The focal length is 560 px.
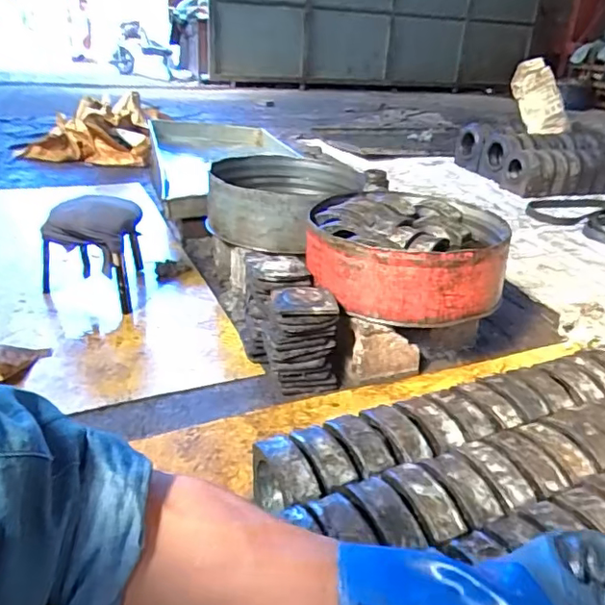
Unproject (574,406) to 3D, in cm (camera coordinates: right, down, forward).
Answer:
(59.8, 22.8, 122.3)

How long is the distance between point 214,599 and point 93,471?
0.367 feet

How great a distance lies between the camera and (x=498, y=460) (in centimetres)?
102.9

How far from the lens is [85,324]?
6.053 feet

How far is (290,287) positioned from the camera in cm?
149.7

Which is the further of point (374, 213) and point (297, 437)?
point (374, 213)

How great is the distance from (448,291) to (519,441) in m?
0.449

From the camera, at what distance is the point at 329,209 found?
165.9 centimetres

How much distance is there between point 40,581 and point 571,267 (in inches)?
98.01

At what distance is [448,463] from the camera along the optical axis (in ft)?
3.357

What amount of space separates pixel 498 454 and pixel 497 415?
0.446ft

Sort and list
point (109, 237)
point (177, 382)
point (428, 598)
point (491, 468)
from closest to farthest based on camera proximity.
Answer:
point (428, 598) → point (491, 468) → point (177, 382) → point (109, 237)

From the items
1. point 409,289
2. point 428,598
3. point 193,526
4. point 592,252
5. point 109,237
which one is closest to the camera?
point 428,598

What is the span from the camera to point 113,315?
183.3 cm

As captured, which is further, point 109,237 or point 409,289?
point 109,237

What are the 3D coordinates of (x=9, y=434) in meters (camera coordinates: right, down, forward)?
(-0.162, 0.073, 0.312)

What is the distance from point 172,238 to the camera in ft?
7.777

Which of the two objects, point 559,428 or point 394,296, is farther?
point 394,296

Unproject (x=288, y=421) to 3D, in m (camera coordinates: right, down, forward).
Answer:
(-0.036, 0.297, 1.400)

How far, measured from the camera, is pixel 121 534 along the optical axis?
1.143 ft

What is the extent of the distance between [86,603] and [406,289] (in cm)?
114.5

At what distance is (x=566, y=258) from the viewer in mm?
2501

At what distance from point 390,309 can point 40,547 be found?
119.3 cm
